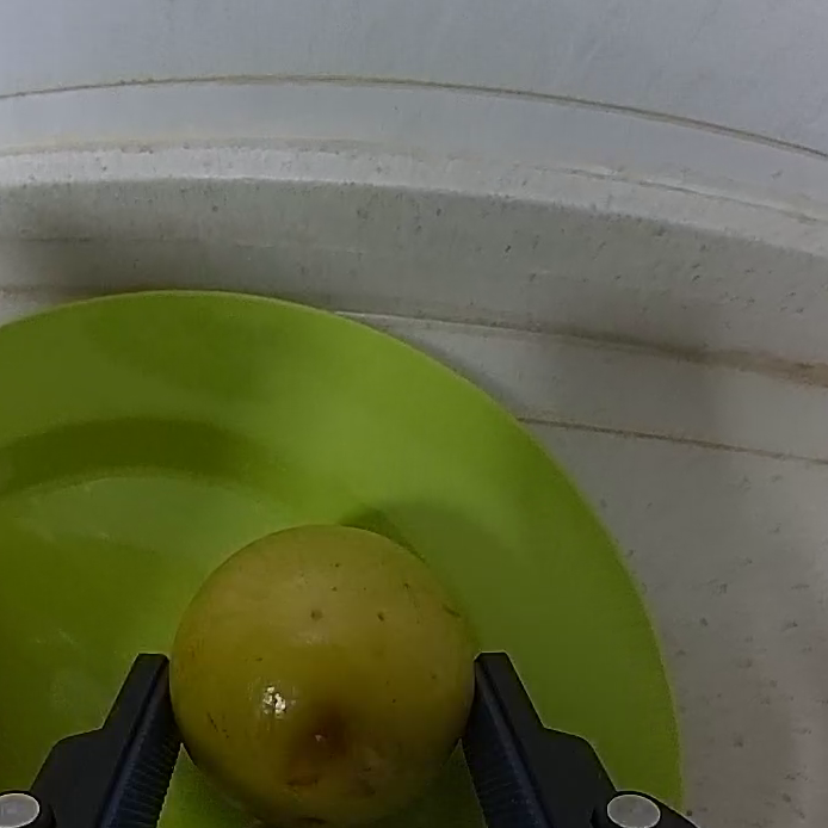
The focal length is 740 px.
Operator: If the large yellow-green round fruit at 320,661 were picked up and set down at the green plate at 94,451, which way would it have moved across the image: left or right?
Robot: Left
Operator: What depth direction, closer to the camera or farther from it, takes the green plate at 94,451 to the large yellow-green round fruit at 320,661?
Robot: Closer
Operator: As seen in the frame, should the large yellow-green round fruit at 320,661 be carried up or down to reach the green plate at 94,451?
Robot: Up
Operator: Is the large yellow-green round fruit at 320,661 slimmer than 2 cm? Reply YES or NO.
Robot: NO
